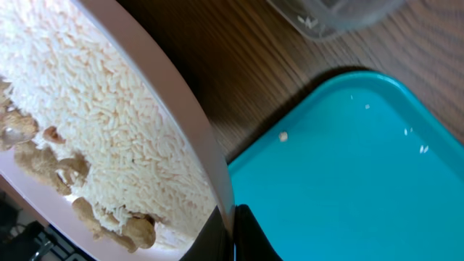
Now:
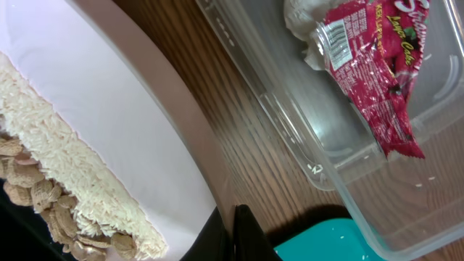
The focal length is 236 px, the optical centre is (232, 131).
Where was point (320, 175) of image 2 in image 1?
[320, 29]
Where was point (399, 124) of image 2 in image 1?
out of view
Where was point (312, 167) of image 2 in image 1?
[304, 19]
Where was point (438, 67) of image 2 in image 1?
out of view
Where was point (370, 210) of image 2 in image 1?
[404, 64]
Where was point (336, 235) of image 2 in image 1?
[359, 104]
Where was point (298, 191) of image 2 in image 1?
[295, 56]
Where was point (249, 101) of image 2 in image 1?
out of view
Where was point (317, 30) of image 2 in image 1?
out of view
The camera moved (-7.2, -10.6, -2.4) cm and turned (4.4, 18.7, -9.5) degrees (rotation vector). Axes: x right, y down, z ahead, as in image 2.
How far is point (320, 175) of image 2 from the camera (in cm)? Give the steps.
Match in image 1: (320, 29)
Lens distortion: small
Without the rotation = (320, 29) rotated by (-4.4, -18.7, 9.5) degrees = (251, 64)
Shift in y = 64 - 175 = -111 px
Pixels from centre = 64 - 131 = -67 px
Depth = (focal length · move down - pixels from centre · move ahead) / shift = (236 · (-10.6) - (-67) · (-2.4)) / (-111) = (-2501.6 - 160.8) / (-111) = -2662.4 / (-111) = 24.0 cm
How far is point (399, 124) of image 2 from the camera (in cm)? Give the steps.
Match in image 1: out of view, so can't triangulate
Depth ≈ 17.9 cm
